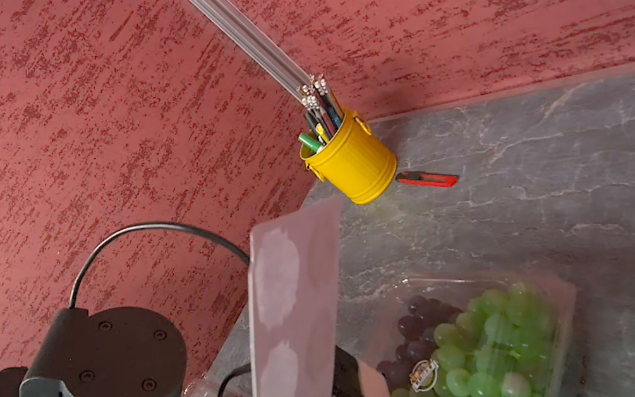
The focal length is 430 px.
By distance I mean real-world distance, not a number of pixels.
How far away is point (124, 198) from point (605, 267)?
2.113 ft

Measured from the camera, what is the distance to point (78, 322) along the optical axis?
19.3 cm

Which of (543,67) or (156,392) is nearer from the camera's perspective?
(156,392)

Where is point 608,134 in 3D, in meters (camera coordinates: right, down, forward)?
(0.264, -0.055, 0.447)

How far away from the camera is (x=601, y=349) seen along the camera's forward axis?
34.9 cm

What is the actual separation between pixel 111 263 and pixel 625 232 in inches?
26.44

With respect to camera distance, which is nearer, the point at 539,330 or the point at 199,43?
the point at 539,330

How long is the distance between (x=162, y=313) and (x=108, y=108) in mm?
348

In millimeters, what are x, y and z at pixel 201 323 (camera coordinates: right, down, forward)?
(-221, 217, 767)

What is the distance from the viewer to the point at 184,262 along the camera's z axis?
75.0cm

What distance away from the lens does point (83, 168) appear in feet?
2.159

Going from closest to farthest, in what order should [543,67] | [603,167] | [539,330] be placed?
[539,330] → [603,167] → [543,67]

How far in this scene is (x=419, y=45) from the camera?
0.624 metres

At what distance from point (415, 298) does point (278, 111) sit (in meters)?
0.528

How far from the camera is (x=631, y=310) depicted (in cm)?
35.0

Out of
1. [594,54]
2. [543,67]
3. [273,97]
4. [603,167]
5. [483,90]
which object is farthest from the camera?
[273,97]

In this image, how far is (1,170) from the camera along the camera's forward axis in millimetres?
596

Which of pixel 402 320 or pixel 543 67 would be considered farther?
pixel 543 67

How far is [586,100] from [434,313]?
27.2 centimetres

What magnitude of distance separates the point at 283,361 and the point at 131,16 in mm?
749

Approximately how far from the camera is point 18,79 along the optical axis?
60.6 centimetres

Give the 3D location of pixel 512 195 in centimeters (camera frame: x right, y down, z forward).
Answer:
(19.8, -0.3, 48.8)

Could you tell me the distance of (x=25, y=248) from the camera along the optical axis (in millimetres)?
615
